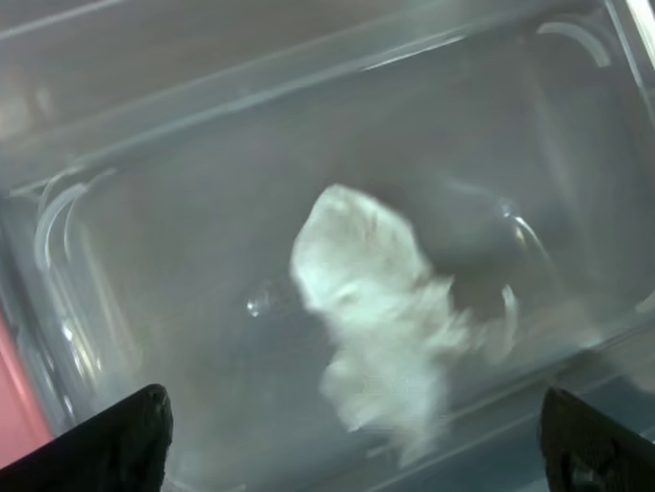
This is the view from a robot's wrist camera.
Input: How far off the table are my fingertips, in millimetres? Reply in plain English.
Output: The drop is 98 mm.
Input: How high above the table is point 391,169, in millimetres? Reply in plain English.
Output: It's 0 mm up.
